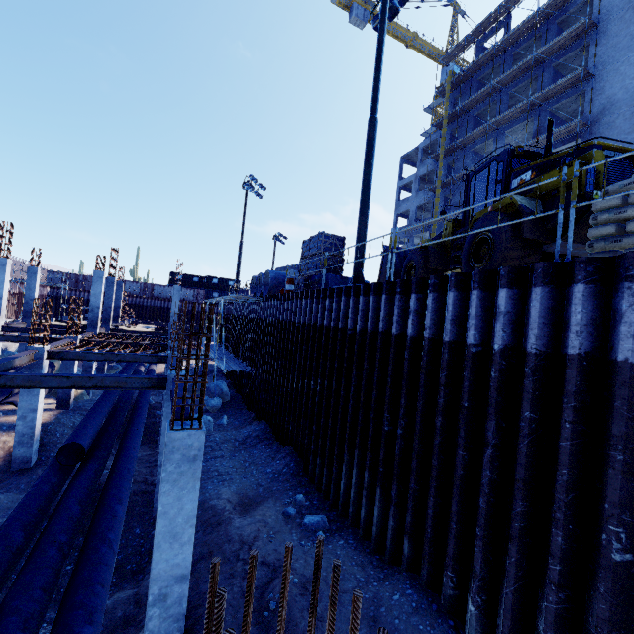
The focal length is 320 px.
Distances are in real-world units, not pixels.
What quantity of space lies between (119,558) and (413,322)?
10006mm

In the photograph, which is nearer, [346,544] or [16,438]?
[346,544]

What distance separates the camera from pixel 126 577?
26.6 feet

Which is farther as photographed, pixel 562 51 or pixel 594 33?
pixel 562 51

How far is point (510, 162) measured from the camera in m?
8.70

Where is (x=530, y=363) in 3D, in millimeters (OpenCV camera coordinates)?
(2973, 641, 4414)

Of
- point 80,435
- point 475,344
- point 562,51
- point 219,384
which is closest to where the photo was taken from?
point 475,344

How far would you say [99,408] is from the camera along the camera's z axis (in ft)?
40.4

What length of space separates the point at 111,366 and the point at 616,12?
165 ft

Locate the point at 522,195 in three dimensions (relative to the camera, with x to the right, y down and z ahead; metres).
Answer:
(5.19, -3.07, 8.01)

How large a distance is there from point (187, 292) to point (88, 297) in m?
13.6

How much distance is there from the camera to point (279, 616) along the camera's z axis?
4.25 ft

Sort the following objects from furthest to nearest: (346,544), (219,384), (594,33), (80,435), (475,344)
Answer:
(594,33) → (219,384) → (80,435) → (346,544) → (475,344)

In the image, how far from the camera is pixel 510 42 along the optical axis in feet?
103

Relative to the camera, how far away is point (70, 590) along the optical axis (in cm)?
534

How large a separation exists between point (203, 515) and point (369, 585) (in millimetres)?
5026

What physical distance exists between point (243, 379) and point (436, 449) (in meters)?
15.7

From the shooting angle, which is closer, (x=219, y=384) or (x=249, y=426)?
(x=249, y=426)

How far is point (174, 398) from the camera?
5.30 meters

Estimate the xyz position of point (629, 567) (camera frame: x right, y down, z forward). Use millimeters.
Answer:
(3337, 2671, 3385)

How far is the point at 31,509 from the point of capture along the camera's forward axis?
23.5 feet

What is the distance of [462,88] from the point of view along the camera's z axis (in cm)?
3731

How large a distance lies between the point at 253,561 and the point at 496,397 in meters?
4.67
